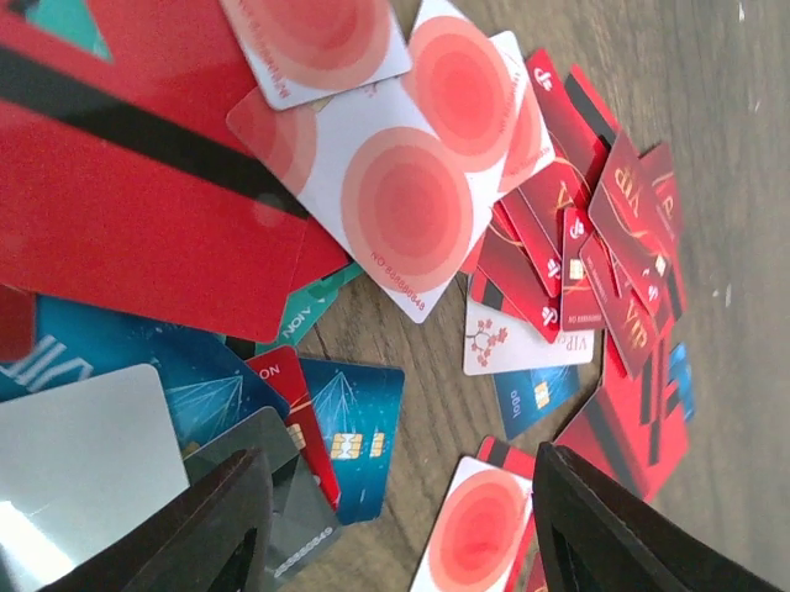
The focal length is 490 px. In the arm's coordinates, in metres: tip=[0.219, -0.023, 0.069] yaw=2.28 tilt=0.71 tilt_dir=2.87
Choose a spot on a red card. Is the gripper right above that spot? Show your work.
Red card: pixel (278, 366)
Where the gripper would land: (292, 411)
Gap right in the image ≈ -0.004 m
Gap up in the image ≈ 0.014 m
Image right, in the arm's axes = (cos(yaw), sin(yaw)) = (cos(2.28), sin(2.28)) = (-0.651, 0.759)
Image up, in the arm's axes = (-sin(yaw), cos(yaw)) = (-0.759, -0.651)
Move = gap right * image right + gap up * image up = -0.004 * (-0.651, 0.759) + 0.014 * (-0.759, -0.651) = (-0.008, -0.012) m
Target = tip + move = (0.219, -0.023) + (-0.008, -0.012) = (0.211, -0.035) m
Distance to move = sqrt((-0.008)^2 + (-0.012)^2) = 0.014 m
Lined up (within 0.02 m)? 0.014 < 0.02, so yes
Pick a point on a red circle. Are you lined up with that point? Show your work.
Red circle: pixel (407, 200)
Where the gripper would land: (292, 411)
Gap right in the image ≈ 0.042 m
Gap up in the image ≈ 0.064 m
Image right, in the arm's axes = (cos(yaw), sin(yaw)) = (cos(2.28), sin(2.28)) = (-0.651, 0.759)
Image up, in the arm's axes = (-sin(yaw), cos(yaw)) = (-0.759, -0.651)
Move = gap right * image right + gap up * image up = 0.042 * (-0.651, 0.759) + 0.064 * (-0.759, -0.651) = (-0.076, -0.010) m
Target = tip + move = (0.219, -0.023) + (-0.076, -0.010) = (0.143, -0.033) m
Distance to move = sqrt((-0.076)^2 + (-0.010)^2) = 0.077 m
Lined up (within 0.02 m)? 0.077 >= 0.02, so no
